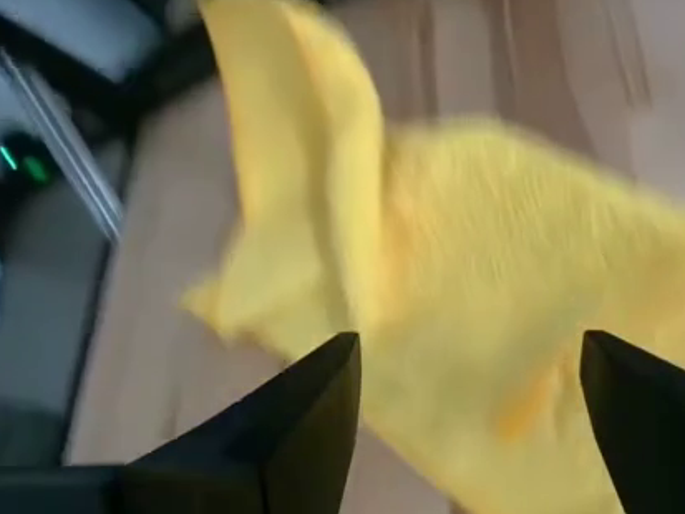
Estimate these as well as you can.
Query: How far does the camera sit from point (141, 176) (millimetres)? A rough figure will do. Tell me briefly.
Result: Approximately 511 millimetres.
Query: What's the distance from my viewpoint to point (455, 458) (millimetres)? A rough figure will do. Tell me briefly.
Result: Maybe 203 millimetres.
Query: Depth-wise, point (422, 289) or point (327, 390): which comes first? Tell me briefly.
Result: Going with point (327, 390).
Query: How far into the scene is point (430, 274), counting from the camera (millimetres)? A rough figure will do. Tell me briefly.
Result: Approximately 241 millimetres.
